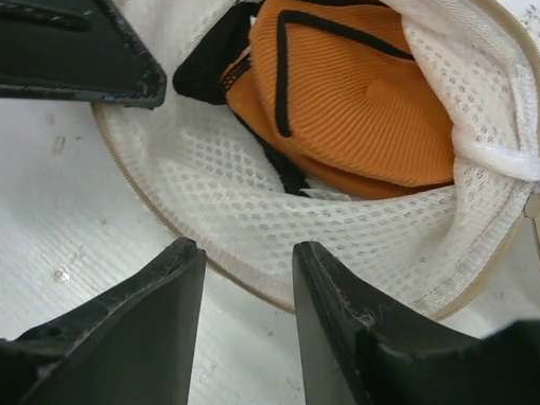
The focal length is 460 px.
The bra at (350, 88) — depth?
18.5 centimeters
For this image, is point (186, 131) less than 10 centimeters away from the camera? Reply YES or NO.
NO
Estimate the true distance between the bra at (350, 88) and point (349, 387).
13.6 centimeters
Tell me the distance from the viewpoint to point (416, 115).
18.5 centimeters
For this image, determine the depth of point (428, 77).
18.2 centimeters
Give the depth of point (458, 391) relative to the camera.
4.3 centimeters
